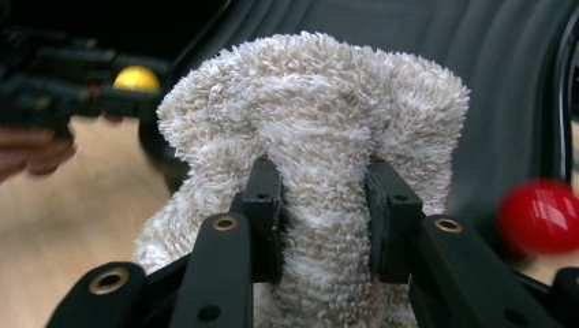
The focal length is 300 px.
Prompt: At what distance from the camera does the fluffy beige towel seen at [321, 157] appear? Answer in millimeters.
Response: 89

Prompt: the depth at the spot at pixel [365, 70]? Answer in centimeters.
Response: 9.3

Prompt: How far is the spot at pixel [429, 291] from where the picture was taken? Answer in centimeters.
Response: 6.7

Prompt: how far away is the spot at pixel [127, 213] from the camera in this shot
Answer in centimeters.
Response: 30.4

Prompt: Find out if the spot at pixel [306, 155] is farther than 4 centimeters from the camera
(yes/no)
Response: Yes.

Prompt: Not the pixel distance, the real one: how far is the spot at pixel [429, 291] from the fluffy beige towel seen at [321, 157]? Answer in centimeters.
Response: 4.4

